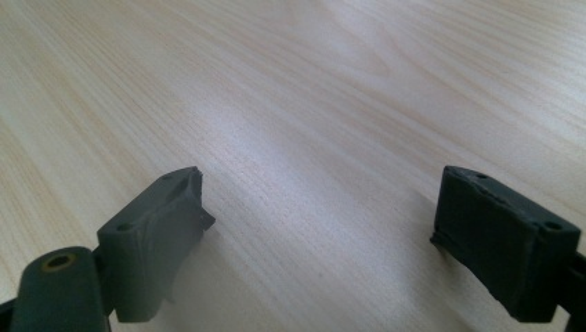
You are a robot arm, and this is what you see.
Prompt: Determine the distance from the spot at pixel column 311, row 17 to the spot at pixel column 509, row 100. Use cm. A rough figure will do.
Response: 10 centimetres

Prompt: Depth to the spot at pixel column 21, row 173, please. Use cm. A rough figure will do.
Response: 11 centimetres

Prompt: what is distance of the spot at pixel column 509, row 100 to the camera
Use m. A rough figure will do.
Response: 0.13 metres

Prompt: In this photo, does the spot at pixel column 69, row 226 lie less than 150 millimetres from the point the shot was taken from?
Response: yep

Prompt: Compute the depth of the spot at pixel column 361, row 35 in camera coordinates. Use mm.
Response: 149 millimetres

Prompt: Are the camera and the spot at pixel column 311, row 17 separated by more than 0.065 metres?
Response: yep

